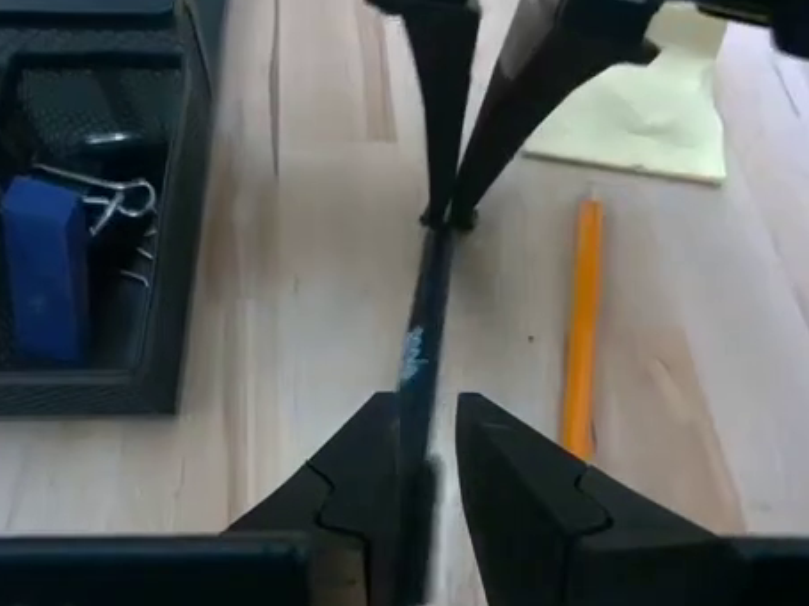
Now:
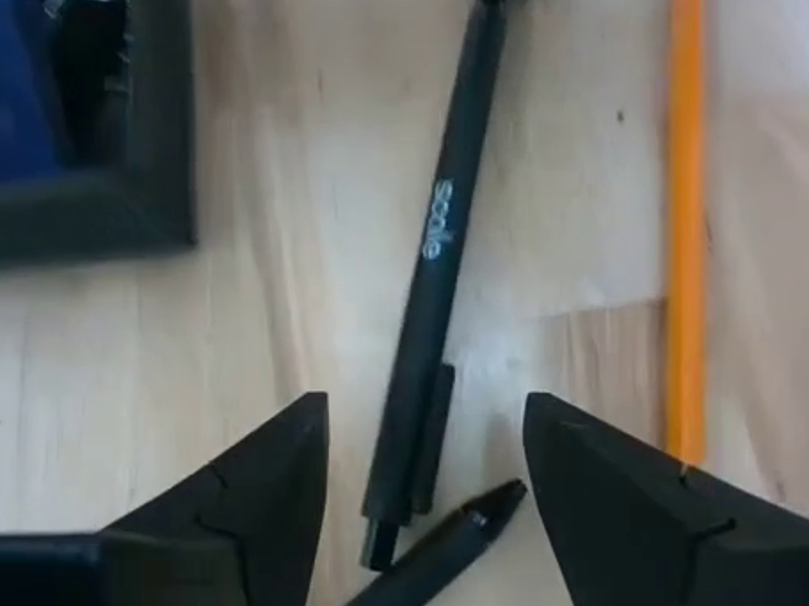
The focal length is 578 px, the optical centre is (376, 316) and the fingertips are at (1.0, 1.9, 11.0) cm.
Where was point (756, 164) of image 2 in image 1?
[635, 387]
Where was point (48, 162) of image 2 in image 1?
[70, 339]
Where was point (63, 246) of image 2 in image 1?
[67, 406]
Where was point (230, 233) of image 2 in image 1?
[205, 401]
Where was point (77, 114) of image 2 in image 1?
[96, 299]
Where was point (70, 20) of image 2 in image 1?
[104, 230]
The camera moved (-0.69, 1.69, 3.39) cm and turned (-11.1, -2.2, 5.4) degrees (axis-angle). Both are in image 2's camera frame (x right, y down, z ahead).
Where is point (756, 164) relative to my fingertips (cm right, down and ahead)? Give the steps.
Match in image 1: (635, 387)
Lens distortion: small
With the camera's turn undone = (635, 387) rotated by (11.1, 2.2, -5.4) degrees = (662, 249)
Disparity in x = 662 - 756 = -94 px
Pixels from centre = 662 - 376 = 286 px
Depth = (focal length * move right - pixels from centre * move ahead) / disparity = (578 * (-0.69) - 286 * 3.39) / (-94) = (-398.82 - 969.54) / (-94) = -1368.36 / (-94) = 14.6 cm
Right of the camera = (x - centre x) * depth / focal length = (756 - 376) * 14.6 / 578 = 9.6 cm
Down from the camera = (y - centre y) * depth / focal length = (164 - 316) * 14.6 / 578 = -3.8 cm
From the fingertips = (right, down, depth) - fingertips = (9.6, -3.8, 14.6) - (1.0, 1.9, 11.0) = (8.6, -5.7, 3.6) cm
Would closing now pinch that exact spot? no
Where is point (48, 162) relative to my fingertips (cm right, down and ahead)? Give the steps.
Match in image 1: (70, 339)
Lens distortion: small
With the camera's turn undone = (70, 339) rotated by (11.1, 2.2, -5.4) degrees = (94, 255)
Disparity in y = 255 - 162 = 93 px
Pixels from centre = 255 - 316 = -61 px
Depth = (focal length * move down - pixels from centre * move ahead) / disparity = (578 * 1.69 - (-61) * 3.39) / 93 = (976.82 - (-206.79)) / 93 = 1183.61 / 93 = 12.7 cm
Right of the camera = (x - centre x) * depth / focal length = (48 - 376) * 12.7 / 578 = -7.2 cm
Down from the camera = (y - centre y) * depth / focal length = (162 - 316) * 12.7 / 578 = -3.4 cm
From the fingertips = (right, down, depth) - fingertips = (-7.2, -3.4, 12.7) - (1.0, 1.9, 11.0) = (-8.2, -5.3, 1.7) cm
Would closing now pinch that exact spot? no
